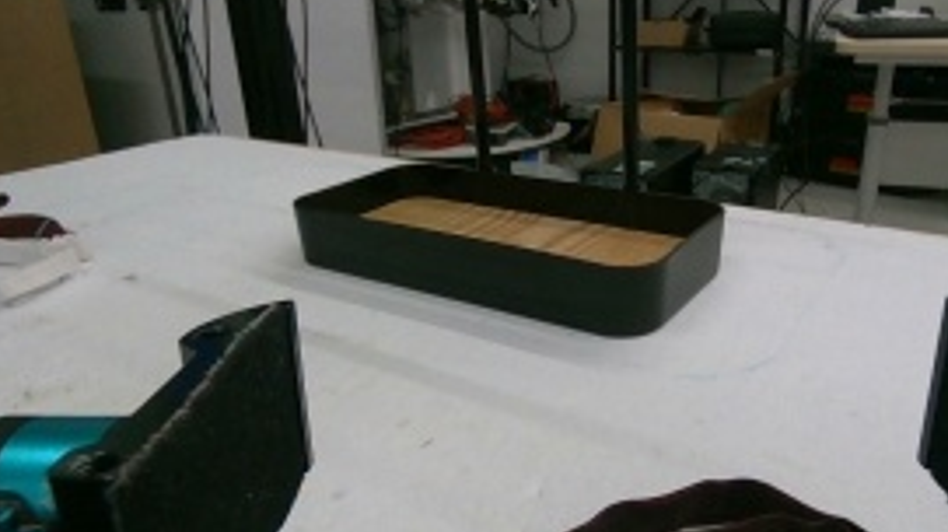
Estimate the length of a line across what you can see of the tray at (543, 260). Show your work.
Real size ≈ 19.7 cm
Edges: (300, 221), (713, 275)
Size in pixels = √((713 − 300)² + (275 − 221)²) = 417 px
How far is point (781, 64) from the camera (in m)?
2.772
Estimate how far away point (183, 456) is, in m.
0.067
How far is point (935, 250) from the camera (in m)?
0.375
